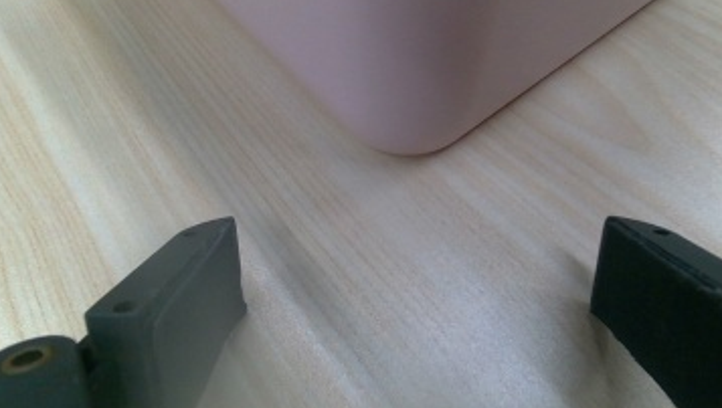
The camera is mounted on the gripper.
Between the spot at pixel <154, 188> and the spot at pixel <520, 51>, the more distant from the lens is the spot at pixel <154, 188>.
The spot at pixel <354, 85> sits 10 centimeters from the camera.
Seen from the camera, the spot at pixel <559, 192> lies at a depth of 12 centimeters.
The spot at pixel <205, 202> appears at a camera distance of 12 centimeters.
Measured from the camera, the spot at pixel <51, 303> is 11 centimeters away.
Looking through the camera, the spot at pixel <338, 110> is about 13 centimeters away.
